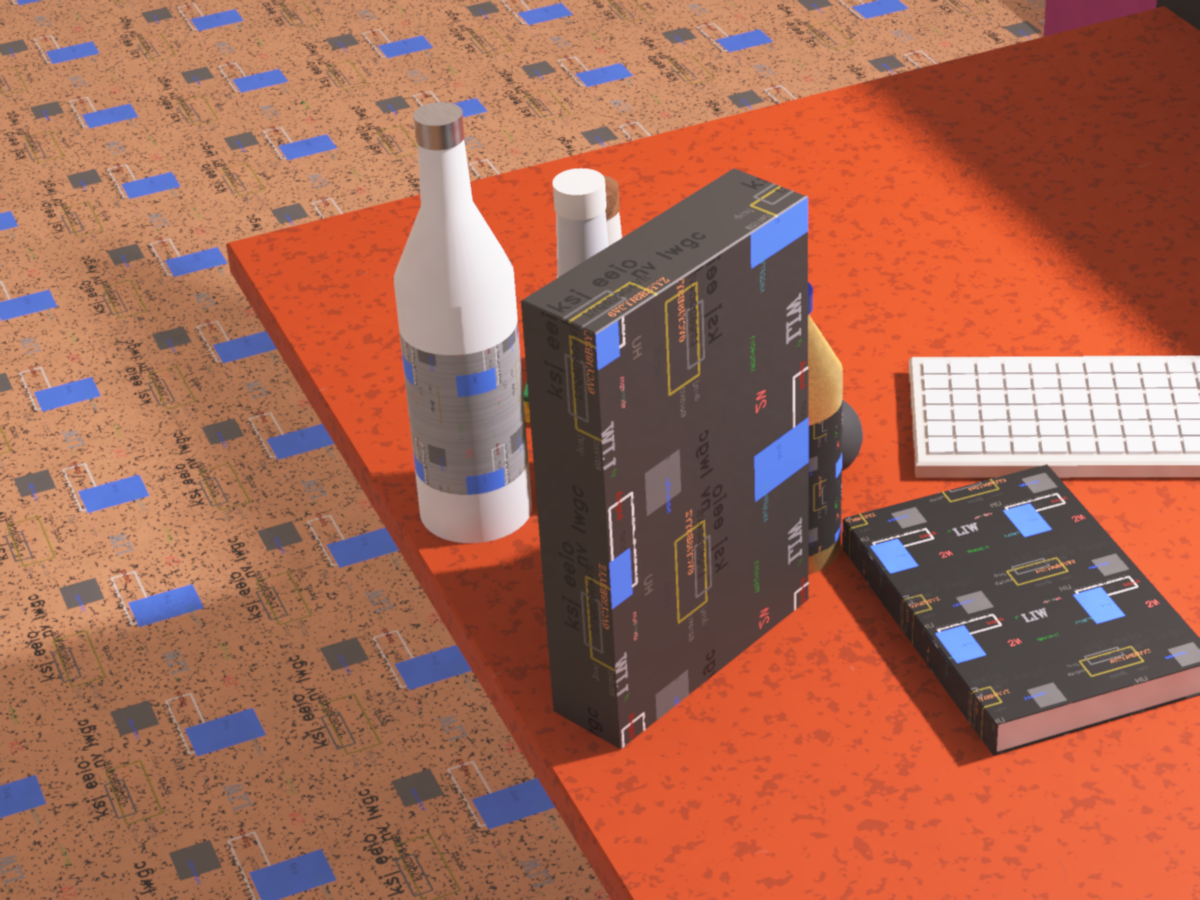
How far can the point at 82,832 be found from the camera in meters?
2.55

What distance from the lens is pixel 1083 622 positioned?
156.5 cm

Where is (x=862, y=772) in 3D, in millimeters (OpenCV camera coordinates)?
(154, 189, 1503)

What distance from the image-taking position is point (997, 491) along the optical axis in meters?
1.68

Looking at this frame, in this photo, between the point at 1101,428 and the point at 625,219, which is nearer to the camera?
the point at 1101,428

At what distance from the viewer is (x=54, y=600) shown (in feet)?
9.35

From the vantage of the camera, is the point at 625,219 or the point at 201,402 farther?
the point at 201,402

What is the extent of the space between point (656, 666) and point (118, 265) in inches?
81.00

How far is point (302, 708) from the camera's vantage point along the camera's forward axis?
2.68 metres

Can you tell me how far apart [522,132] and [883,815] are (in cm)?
231.7

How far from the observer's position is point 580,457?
141.7 centimetres

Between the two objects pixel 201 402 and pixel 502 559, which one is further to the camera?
pixel 201 402

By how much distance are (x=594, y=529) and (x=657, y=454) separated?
0.06 m

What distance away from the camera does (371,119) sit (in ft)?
12.24

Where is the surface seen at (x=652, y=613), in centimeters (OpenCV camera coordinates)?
(3.1, 9.6, 150.0)

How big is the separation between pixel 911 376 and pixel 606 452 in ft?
1.53

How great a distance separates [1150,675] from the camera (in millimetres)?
1523
